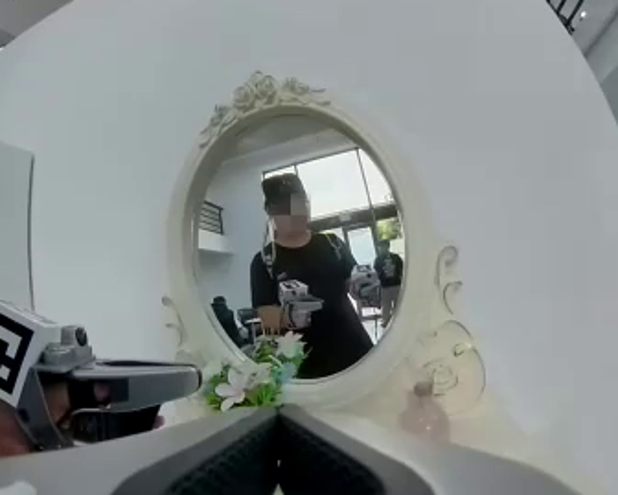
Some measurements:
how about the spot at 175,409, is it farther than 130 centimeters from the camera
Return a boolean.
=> False
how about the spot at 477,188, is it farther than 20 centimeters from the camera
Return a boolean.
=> True
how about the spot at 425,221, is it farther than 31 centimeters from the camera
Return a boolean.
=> True
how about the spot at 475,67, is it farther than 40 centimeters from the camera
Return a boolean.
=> True
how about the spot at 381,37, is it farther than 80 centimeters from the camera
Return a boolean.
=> False
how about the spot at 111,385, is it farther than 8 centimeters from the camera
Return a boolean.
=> True
